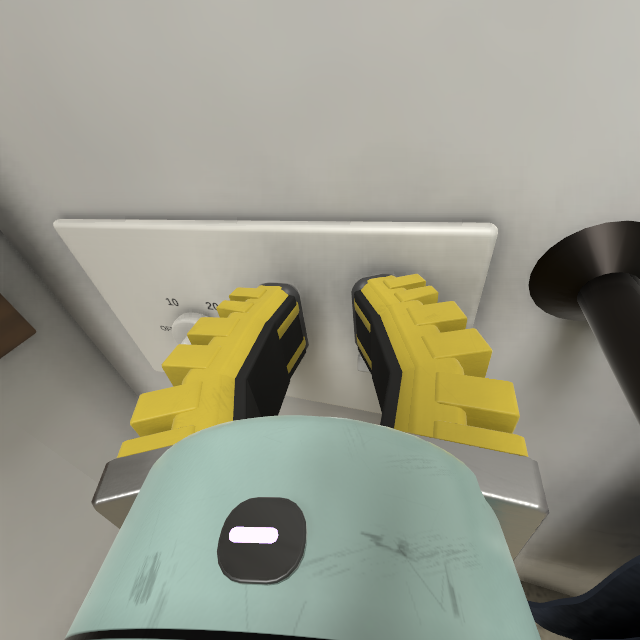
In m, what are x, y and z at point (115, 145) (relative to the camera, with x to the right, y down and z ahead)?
(-0.084, -0.072, 0.127)

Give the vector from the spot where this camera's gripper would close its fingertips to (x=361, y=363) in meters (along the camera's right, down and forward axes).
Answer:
(0.014, 0.015, 0.012)

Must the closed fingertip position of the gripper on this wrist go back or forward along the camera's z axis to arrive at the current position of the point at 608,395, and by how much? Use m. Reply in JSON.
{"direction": "forward", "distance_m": 0.019}

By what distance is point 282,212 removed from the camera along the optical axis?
0.125 metres

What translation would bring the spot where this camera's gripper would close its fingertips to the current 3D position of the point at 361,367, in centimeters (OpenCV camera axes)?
(1.4, 1.7, 1.2)

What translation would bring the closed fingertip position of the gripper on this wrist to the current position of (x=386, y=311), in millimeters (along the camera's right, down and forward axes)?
(17, -6, -23)

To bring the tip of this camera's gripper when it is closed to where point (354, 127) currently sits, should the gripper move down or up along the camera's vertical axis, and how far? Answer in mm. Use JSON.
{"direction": "up", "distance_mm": 65}

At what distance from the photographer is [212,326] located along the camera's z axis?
0.320 feet

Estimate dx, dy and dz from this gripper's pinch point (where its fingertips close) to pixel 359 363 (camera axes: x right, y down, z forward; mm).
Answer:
(14, 15, 12)

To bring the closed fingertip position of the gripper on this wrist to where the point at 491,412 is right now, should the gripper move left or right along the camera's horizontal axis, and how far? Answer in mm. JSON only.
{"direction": "right", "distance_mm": 31}

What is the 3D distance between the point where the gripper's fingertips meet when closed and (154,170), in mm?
99

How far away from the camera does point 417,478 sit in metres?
0.041

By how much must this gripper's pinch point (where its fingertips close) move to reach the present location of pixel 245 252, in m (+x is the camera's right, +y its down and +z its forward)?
(-0.036, -0.033, 0.017)

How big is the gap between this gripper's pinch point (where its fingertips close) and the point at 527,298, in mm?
78

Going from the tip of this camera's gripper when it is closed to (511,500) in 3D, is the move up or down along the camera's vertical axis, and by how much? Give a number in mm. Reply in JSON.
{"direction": "down", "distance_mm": 25}

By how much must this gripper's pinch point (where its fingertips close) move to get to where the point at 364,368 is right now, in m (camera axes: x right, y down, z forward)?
(0.016, 0.017, 0.012)

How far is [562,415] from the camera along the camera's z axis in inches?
6.03
